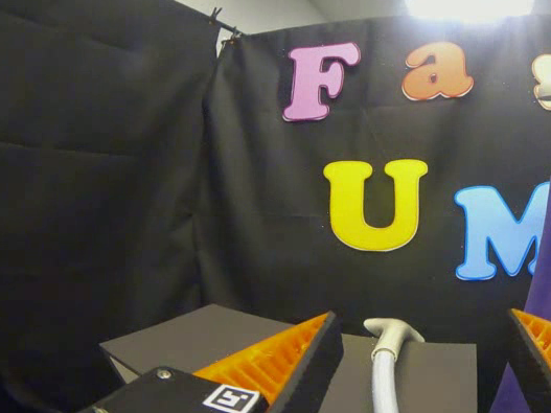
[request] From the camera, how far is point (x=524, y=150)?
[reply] That's 73.7 centimetres.
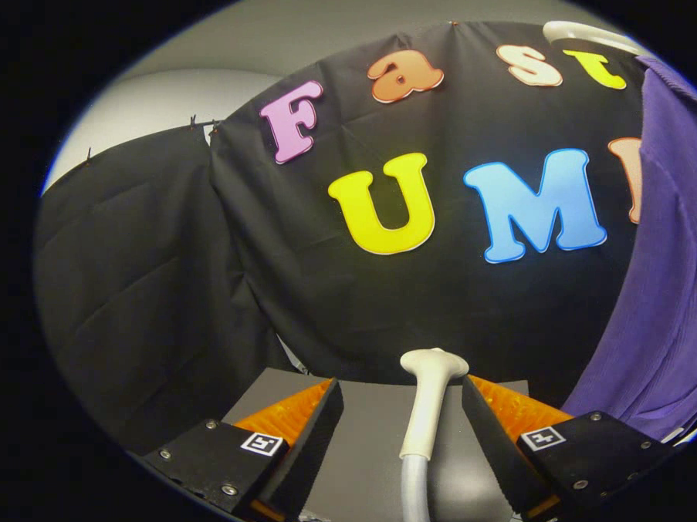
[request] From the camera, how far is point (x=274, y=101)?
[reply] That's 73.9 centimetres.
